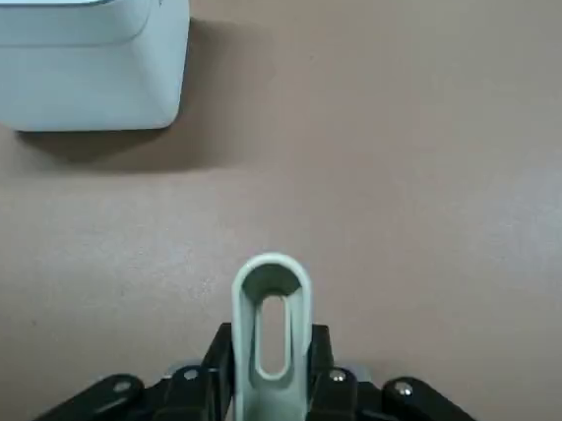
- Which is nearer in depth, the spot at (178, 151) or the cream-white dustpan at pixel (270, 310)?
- The cream-white dustpan at pixel (270, 310)
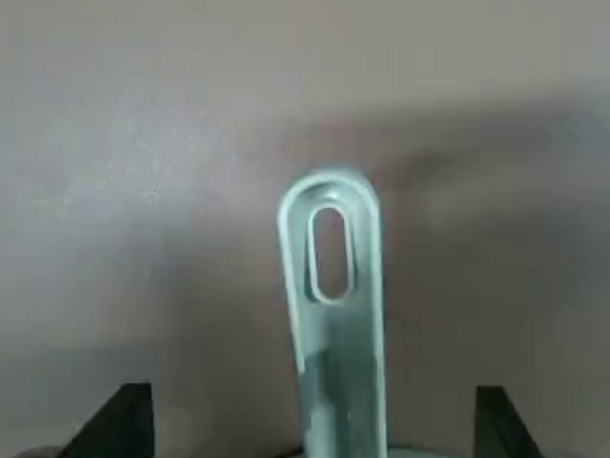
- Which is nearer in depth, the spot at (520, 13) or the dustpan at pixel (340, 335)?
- The dustpan at pixel (340, 335)
